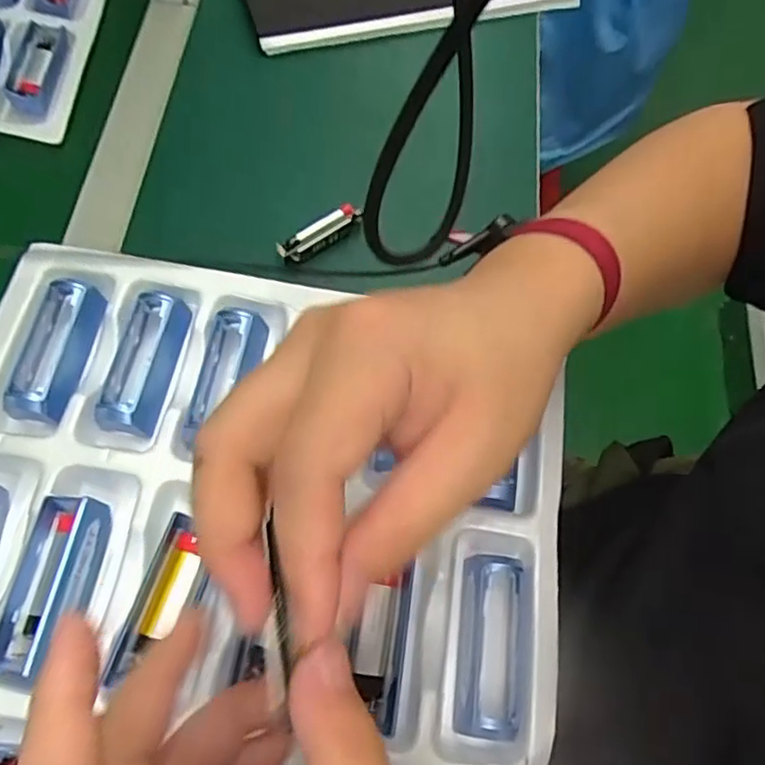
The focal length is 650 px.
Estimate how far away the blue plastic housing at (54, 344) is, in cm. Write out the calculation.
Edge pixels: (84, 282), (27, 421)
True size ≈ 8.1 cm
Size in the image = √((84 - 27)² + (421 - 282)²) = 150 px
Distance = focal length × true size / size in the image = 650 × 8.1 / 150 = 35.1 cm
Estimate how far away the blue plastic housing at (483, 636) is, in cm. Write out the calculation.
Edge pixels: (495, 555), (484, 739)
True size ≈ 8.4 cm
Size in the image = √((495 - 484)² + (739 - 555)²) = 184 px
Distance = focal length × true size / size in the image = 650 × 8.4 / 184 = 29.7 cm
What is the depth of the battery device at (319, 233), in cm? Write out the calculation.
Edge pixels: (281, 258), (361, 210)
True size ≈ 6.5 cm
Size in the image = √((361 - 281)² + (258 - 210)²) = 93 px
Distance = focal length × true size / size in the image = 650 × 6.5 / 93 = 45.4 cm
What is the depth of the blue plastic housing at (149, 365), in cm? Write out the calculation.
Edge pixels: (165, 293), (118, 433)
True size ≈ 8.0 cm
Size in the image = √((165 - 118)² + (433 - 293)²) = 148 px
Distance = focal length × true size / size in the image = 650 × 8.0 / 148 = 35.1 cm
